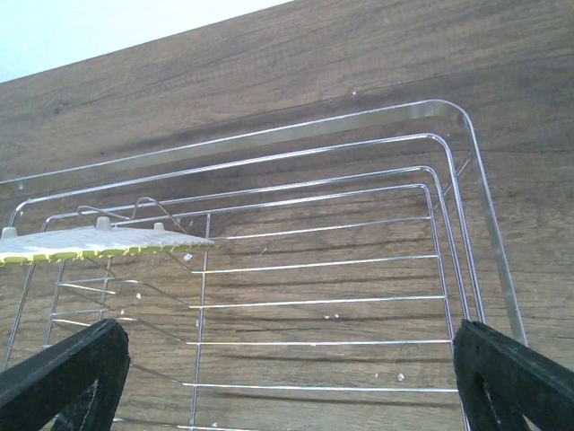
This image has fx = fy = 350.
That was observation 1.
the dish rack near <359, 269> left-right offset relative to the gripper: Right by 59 mm
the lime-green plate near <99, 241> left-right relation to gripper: Left
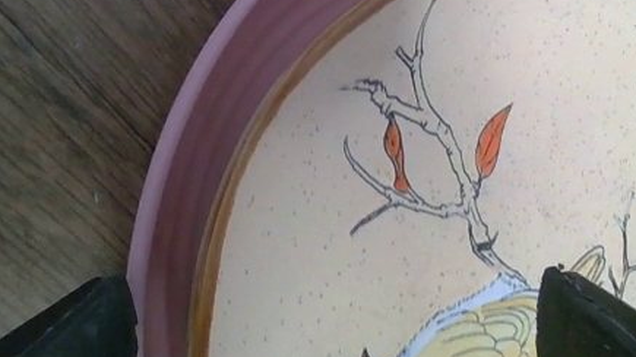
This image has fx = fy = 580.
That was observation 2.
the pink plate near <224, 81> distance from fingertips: 56 mm
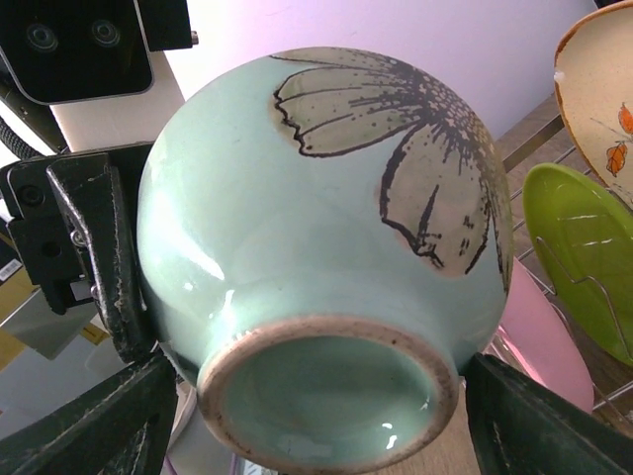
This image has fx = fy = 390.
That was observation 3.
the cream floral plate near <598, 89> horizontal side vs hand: Right
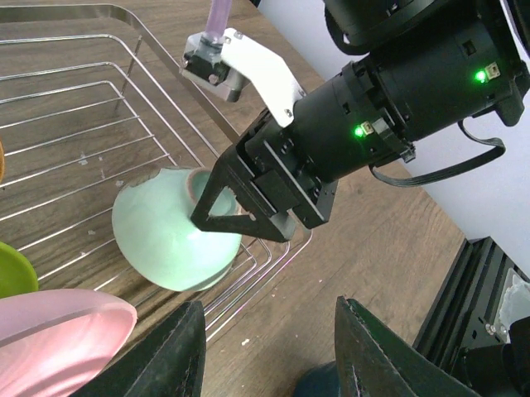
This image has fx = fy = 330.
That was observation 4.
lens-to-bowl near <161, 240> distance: 246 mm
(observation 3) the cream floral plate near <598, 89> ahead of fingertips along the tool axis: 235 mm
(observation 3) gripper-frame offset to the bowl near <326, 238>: Right by 1 mm; up by 40 mm; back by 5 mm
